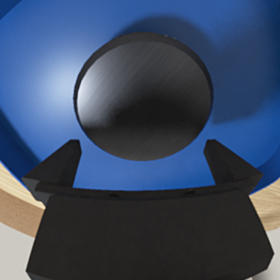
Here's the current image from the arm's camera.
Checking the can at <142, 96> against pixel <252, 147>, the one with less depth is the can at <142, 96>.
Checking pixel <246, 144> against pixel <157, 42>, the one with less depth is pixel <157, 42>.
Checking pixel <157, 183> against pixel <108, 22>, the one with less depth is pixel <108, 22>.
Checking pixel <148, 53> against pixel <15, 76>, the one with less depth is pixel <148, 53>.
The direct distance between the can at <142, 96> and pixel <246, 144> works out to 0.14 metres.
